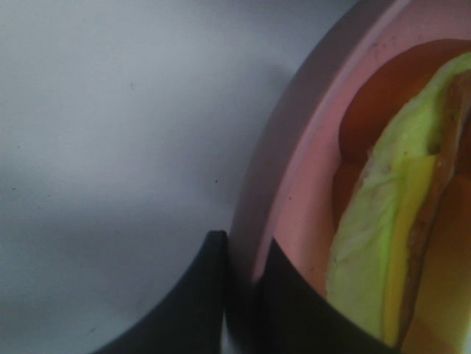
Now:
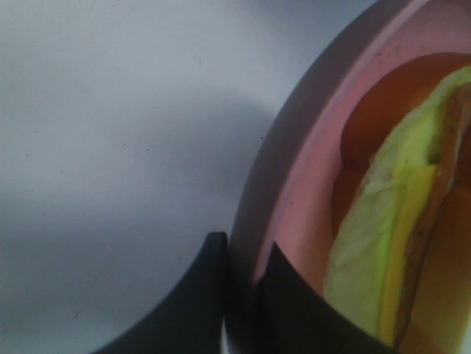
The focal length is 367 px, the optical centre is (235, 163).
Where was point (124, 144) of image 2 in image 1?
[7, 186]
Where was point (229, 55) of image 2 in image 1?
[172, 74]
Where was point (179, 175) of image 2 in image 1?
[92, 225]
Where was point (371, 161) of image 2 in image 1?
moved
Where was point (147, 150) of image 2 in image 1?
[43, 193]
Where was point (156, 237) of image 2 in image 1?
[54, 304]
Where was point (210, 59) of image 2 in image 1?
[143, 78]
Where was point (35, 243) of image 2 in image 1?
out of view
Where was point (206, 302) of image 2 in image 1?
on the gripper
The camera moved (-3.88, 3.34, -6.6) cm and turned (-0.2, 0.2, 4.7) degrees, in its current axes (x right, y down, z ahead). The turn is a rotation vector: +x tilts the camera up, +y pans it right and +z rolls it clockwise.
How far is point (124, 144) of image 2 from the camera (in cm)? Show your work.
In image 1: (7, 186)
Lens distortion: small
With the camera's turn undone = (7, 186) rotated by (0.2, -0.2, -4.7) degrees = (8, 203)
Parallax in x = 8 − 124 = -116 px
Pixels from centre = 8 − 235 = -227 px
Depth = (focal length × move right − pixels from centre × move ahead) ÷ parallax = (367 × (-3.88) − (-227) × (-6.6)) ÷ (-116) = (-1423.96 − 1498.2) ÷ (-116) = -2922.16 ÷ (-116) = 25.2 cm
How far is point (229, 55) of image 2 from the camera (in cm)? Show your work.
In image 1: (172, 74)
Lens distortion: small
With the camera's turn undone = (172, 74) rotated by (0.2, -0.2, -4.7) degrees = (163, 78)
Parallax in x = 163 − 229 = -66 px
Pixels from centre = 163 − 235 = -72 px
Depth = (focal length × move right − pixels from centre × move ahead) ÷ parallax = (367 × (-3.88) − (-72) × (-6.6)) ÷ (-66) = (-1423.96 − 475.2) ÷ (-66) = -1899.16 ÷ (-66) = 28.8 cm
